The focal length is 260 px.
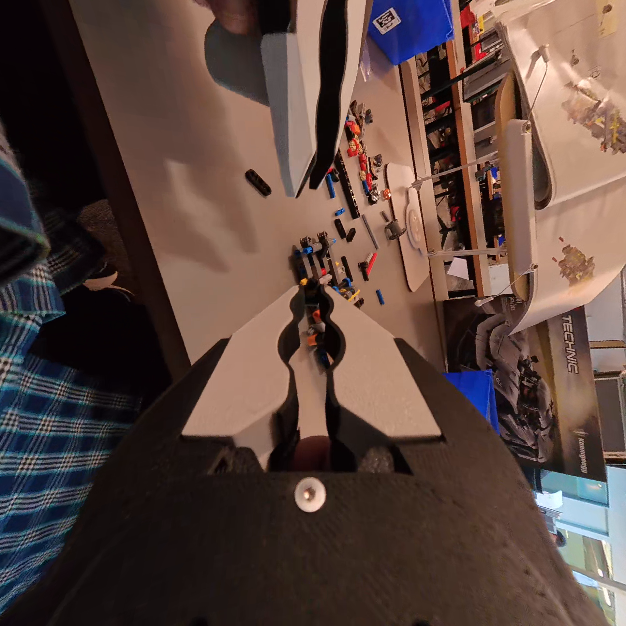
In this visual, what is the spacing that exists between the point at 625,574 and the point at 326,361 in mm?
8322

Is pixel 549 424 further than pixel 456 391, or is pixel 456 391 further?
pixel 549 424

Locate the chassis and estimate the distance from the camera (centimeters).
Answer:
[315, 257], 23.9 centimeters

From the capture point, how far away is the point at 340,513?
0.155 feet

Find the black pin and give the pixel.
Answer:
[310, 288]

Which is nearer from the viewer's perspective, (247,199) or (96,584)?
(96,584)

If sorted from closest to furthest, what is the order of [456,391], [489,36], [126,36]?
[456,391] < [126,36] < [489,36]

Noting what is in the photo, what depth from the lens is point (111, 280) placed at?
1.495ft

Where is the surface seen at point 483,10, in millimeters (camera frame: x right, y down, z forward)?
(1920, -3411, 2966)

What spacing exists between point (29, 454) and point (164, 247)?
5.68 inches

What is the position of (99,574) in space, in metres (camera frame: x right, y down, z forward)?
(-0.033, 0.040, 0.040)

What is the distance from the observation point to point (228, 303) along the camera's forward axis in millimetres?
175

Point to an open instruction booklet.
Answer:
(575, 169)

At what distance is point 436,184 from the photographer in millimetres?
4000

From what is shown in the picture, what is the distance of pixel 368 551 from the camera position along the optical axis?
43mm

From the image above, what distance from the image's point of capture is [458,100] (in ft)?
4.71

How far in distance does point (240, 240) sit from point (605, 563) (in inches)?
321.95

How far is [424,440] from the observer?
0.06 m

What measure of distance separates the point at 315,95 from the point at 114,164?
105 mm

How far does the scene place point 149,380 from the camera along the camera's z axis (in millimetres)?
225
